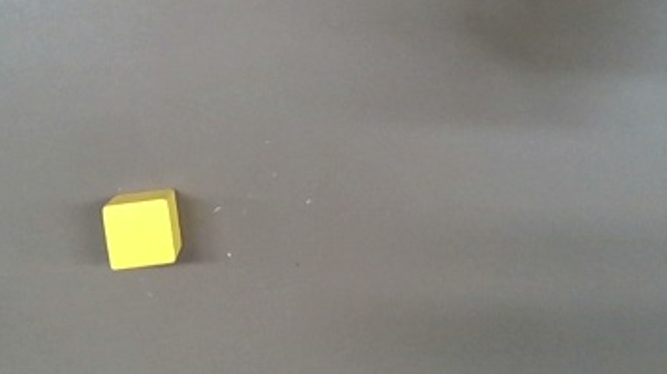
**Question:** What gripper opening do I need for the block?
[a] 6 centimetres [b] 9 centimetres
**Answer:** [a]

